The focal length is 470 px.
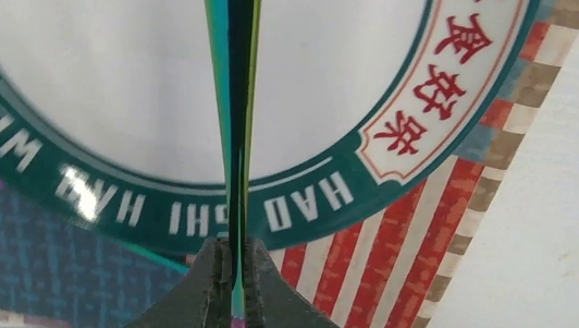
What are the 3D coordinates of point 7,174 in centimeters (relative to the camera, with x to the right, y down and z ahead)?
(-10.9, 0.4, 17.2)

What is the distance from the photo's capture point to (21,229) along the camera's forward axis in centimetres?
21.2

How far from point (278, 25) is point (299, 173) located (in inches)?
2.16

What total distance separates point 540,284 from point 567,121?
81 millimetres

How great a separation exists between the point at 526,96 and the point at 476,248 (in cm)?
7.4

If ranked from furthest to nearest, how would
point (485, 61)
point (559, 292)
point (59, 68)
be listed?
point (559, 292), point (59, 68), point (485, 61)

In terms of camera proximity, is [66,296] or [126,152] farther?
[66,296]

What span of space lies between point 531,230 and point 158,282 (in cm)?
16.9

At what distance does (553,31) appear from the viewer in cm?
15.6

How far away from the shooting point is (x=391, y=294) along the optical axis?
213 mm

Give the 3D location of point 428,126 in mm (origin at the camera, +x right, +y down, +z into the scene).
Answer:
(45, -12, 160)

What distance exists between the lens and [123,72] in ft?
0.545

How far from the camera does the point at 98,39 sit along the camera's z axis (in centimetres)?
16.0

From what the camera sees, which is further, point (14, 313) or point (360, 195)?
point (14, 313)

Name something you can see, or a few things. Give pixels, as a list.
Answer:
- thin iridescent utensil [238,90]

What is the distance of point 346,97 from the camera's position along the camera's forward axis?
0.166m

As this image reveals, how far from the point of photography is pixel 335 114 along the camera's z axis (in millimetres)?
170

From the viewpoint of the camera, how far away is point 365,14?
0.152 metres
